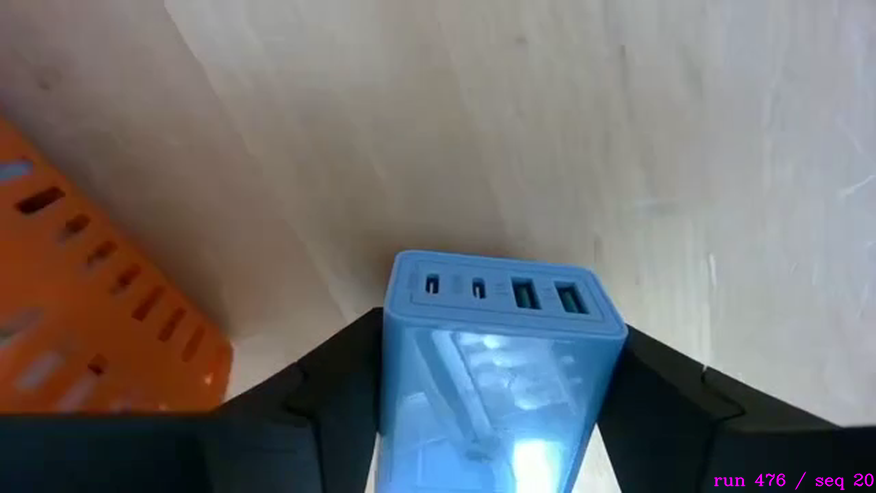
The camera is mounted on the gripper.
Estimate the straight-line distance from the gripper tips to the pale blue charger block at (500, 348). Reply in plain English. The pale blue charger block at (500, 348) sits 0.030 m from the gripper's fingertips.
